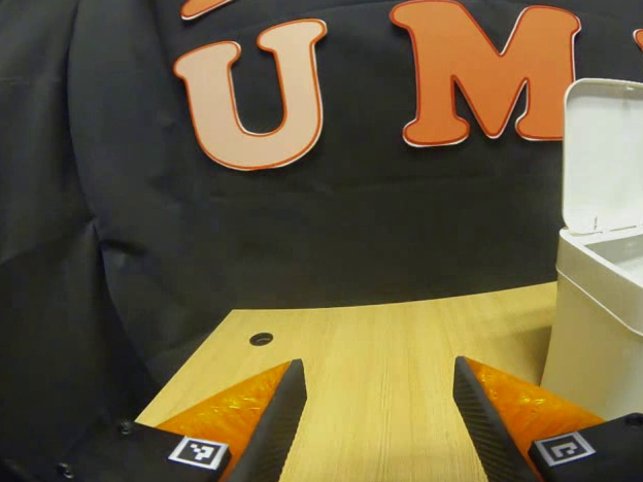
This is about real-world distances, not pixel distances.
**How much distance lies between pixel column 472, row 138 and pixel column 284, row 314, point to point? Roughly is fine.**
Approx. 57 cm.

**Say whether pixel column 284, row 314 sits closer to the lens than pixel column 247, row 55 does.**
No.

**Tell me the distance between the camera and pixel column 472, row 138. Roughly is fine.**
Approx. 49 cm.

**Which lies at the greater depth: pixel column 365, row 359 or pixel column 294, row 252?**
Pixel column 294, row 252.

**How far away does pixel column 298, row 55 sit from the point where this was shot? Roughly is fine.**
Approx. 48 cm.

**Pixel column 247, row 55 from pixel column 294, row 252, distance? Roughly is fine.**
Approx. 44 cm.

